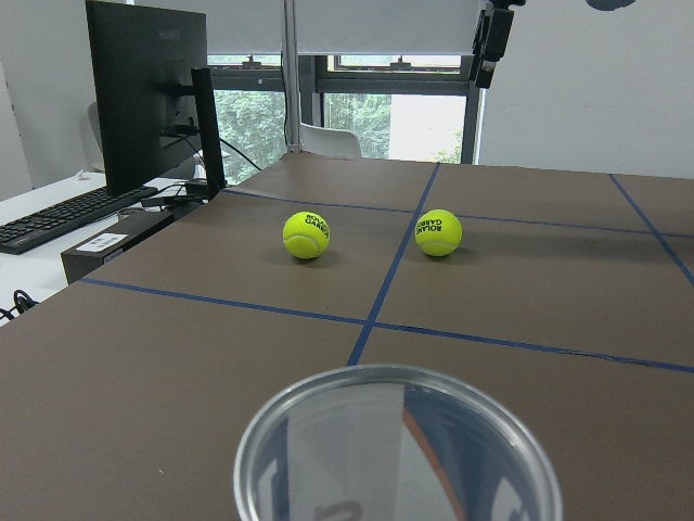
The distance from the camera to the surface at [612, 381] comes out to 488 millimeters.
From where the picture was taken, the surface at [333, 457] is about 259 millimeters away.
The distance of the surface at [612, 381] from the surface at [50, 347] is about 575 millimeters.
Along the camera's viewing axis, the surface at [639, 215] is 923 millimeters out.
In the depth comparison of the surface at [182, 17] and the surface at [50, 347], the closer one is the surface at [50, 347].
